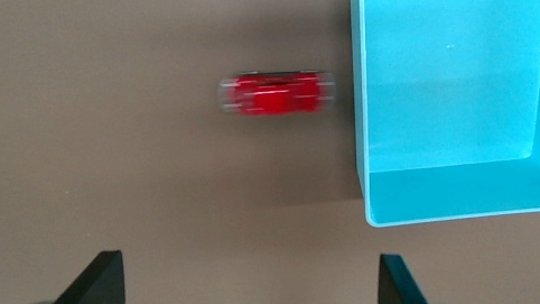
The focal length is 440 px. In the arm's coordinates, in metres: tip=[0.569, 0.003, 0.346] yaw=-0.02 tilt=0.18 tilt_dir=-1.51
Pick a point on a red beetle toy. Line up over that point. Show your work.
Red beetle toy: pixel (276, 93)
Where the gripper would land: (266, 71)
Offset right in the picture ≈ 0.010 m
Offset up in the picture ≈ -0.017 m
Picture right, in the arm's axes = (cos(yaw), sin(yaw)) = (cos(-0.02), sin(-0.02)) = (1.000, -0.020)
Picture up, in the arm's axes = (-sin(yaw), cos(yaw)) = (0.020, 1.000)
Move = offset right * picture right + offset up * picture up = 0.010 * (1.000, -0.020) + (-0.017) * (0.020, 1.000) = (0.010, -0.017) m
New position = tip + move = (0.569, 0.003) + (0.010, -0.017) = (0.579, -0.014) m
Distance to move = sqrt(0.010^2 + (-0.017)^2) = 0.01972 m
Already lined up (within 0.02 m)? 0.01972 < 0.02, so yes
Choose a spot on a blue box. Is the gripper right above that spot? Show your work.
Blue box: pixel (357, 61)
Where the gripper would land: (266, 71)
Offset right in the picture ≈ 0.093 m
Offset up in the picture ≈ 0.021 m
Picture right, in the arm's axes = (cos(yaw), sin(yaw)) = (cos(-0.02), sin(-0.02)) = (1.000, -0.020)
Picture up, in the arm's axes = (-sin(yaw), cos(yaw)) = (0.020, 1.000)
Move = offset right * picture right + offset up * picture up = 0.093 * (1.000, -0.020) + 0.021 * (0.020, 1.000) = (0.093, 0.019) m
New position = tip + move = (0.569, 0.003) + (0.093, 0.019) = (0.662, 0.022) m
Distance to move = sqrt(0.093^2 + 0.019^2) = 0.095 m
Lined up (within 0.02 m)? 0.095 >= 0.02, so no
